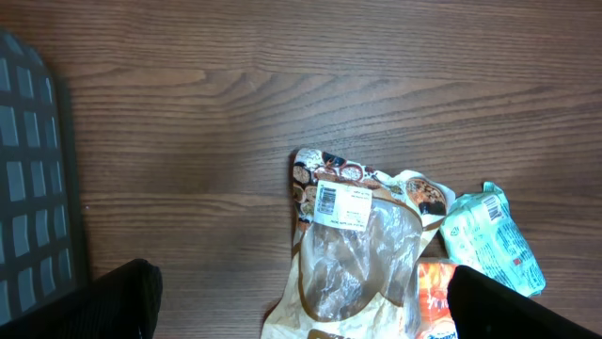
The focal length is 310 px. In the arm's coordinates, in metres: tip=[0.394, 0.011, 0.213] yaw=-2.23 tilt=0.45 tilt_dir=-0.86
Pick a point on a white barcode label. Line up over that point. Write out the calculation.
White barcode label: pixel (343, 201)
Spot straight below the gripper: (280, 200)
Gap right in the image ≈ 0.053 m
Gap up in the image ≈ 0.005 m
Image right, in the arm's axes = (cos(yaw), sin(yaw)) = (cos(-2.23), sin(-2.23)) = (-0.612, -0.790)
Image up, in the arm's axes = (-sin(yaw), cos(yaw)) = (0.790, -0.612)
Move = gap right · image right + gap up · image up = 0.053 · (-0.612, -0.790) + 0.005 · (0.790, -0.612) = (-0.028, -0.045) m
Goal = tip + move = (0.394, 0.011) + (-0.028, -0.045) = (0.366, -0.034) m
Distance to move = √((-0.028)² + (-0.045)²) = 0.053 m
Already lined up (within 0.02 m)? 0.053 ≥ 0.02, so no
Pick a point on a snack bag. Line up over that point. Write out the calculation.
Snack bag: pixel (485, 243)
Spot straight below the gripper: (280, 200)
Gap right in the image ≈ 0.211 m
Gap up in the image ≈ -0.043 m
Image right, in the arm's axes = (cos(yaw), sin(yaw)) = (cos(-2.23), sin(-2.23)) = (-0.612, -0.790)
Image up, in the arm's axes = (-sin(yaw), cos(yaw)) = (0.790, -0.612)
Move = gap right · image right + gap up · image up = 0.211 · (-0.612, -0.790) + (-0.043) · (0.790, -0.612) = (-0.163, -0.140) m
Goal = tip + move = (0.394, 0.011) + (-0.163, -0.140) = (0.231, -0.129) m
Distance to move = √((-0.163)² + (-0.140)²) = 0.215 m
Already lined up (within 0.02 m)? 0.215 ≥ 0.02, so no
